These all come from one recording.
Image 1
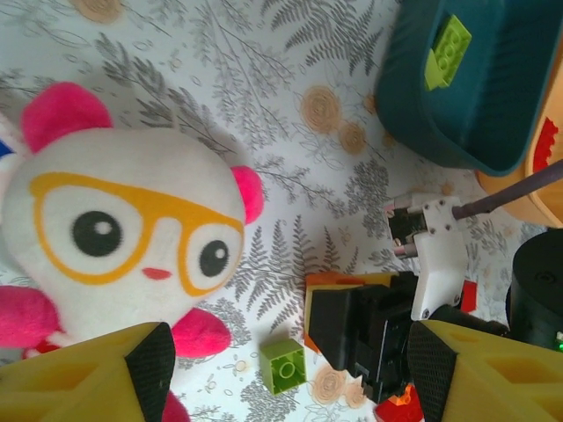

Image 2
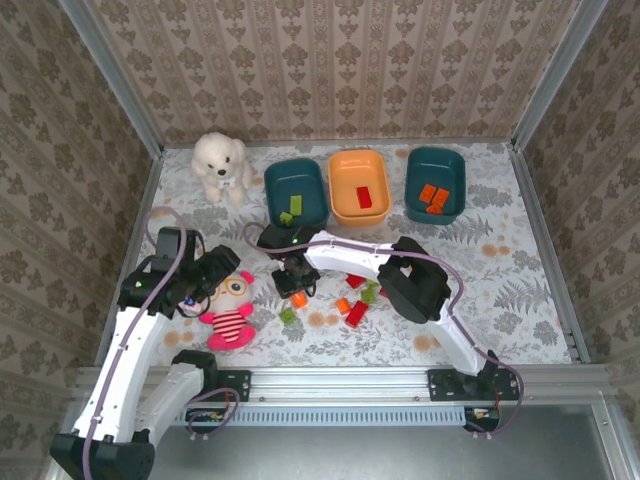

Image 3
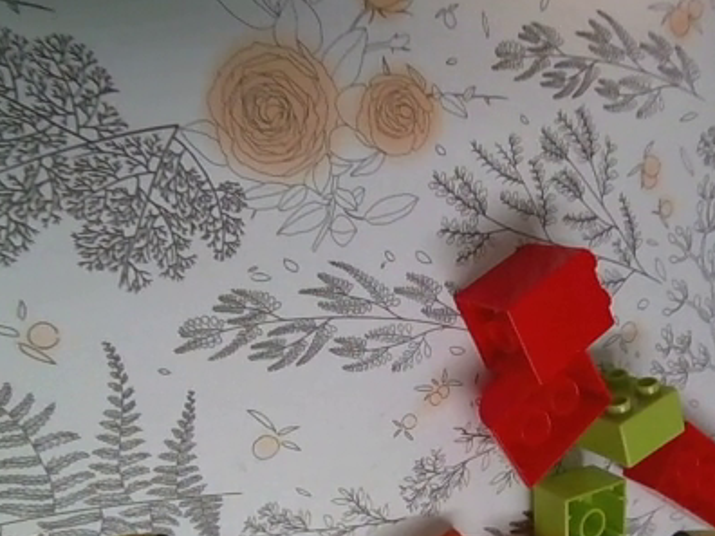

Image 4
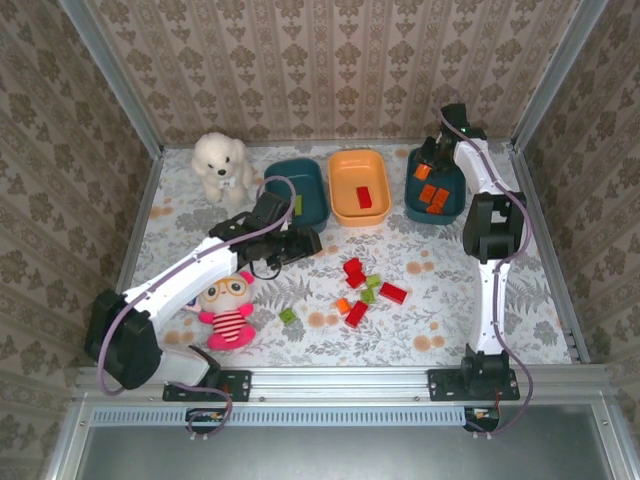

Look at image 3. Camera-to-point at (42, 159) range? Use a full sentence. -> The camera is separated from the point at (42, 159) by 7.5 in.
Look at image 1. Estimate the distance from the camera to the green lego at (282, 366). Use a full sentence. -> Seen from the camera, the green lego at (282, 366) lies at a depth of 10.7 in.
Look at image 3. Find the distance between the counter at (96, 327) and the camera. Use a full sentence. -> Seen from the camera, the counter at (96, 327) lies at a depth of 7.8 in.
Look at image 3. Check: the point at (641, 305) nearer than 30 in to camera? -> Yes
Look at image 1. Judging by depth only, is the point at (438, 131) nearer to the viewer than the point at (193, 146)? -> No
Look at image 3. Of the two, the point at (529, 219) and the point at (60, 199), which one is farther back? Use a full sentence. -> Of the point at (529, 219) and the point at (60, 199), the one sitting further away is the point at (529, 219).
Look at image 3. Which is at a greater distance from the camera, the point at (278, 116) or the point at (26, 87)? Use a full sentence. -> Depth comparison of the point at (278, 116) and the point at (26, 87): the farther is the point at (278, 116).
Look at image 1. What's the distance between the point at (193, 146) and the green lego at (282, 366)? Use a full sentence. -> Going straight from the point at (193, 146) to the green lego at (282, 366) covers 7.4 in.
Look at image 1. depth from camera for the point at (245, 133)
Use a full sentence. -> The range from the camera to the point at (245, 133) is 10.4 in.
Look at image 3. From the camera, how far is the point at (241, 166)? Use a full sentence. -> The point at (241, 166) sits 8.4 in from the camera.
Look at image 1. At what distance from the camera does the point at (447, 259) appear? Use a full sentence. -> The camera sees the point at (447, 259) at a depth of 8.1 in.
